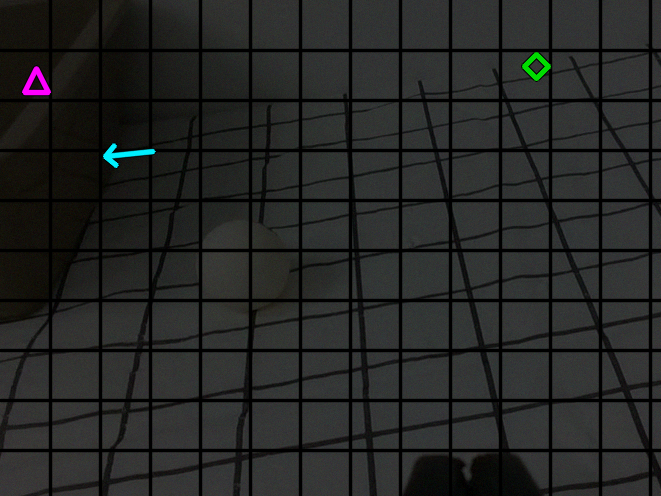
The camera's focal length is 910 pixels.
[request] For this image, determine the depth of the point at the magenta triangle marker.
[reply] 58.4 centimeters
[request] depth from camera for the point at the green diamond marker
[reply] 58.1 centimeters
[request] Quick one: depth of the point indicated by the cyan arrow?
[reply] 54.6 centimeters
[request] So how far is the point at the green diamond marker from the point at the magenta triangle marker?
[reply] 30.8 centimeters
